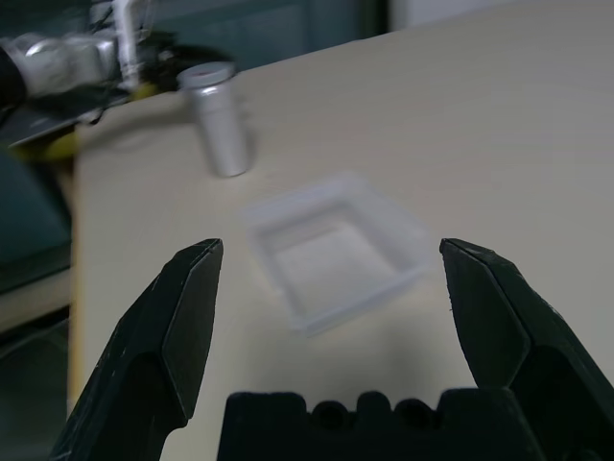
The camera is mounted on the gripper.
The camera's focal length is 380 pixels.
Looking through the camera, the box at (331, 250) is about 12 in away.
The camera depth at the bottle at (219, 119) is 15 in.
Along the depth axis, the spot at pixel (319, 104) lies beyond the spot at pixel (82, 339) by 13 in.
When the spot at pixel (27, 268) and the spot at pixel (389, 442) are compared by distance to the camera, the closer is the spot at pixel (389, 442).
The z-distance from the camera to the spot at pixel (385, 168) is 15 in.
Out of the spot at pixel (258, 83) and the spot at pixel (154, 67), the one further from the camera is the spot at pixel (258, 83).
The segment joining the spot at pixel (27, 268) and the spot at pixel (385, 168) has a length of 63 in.
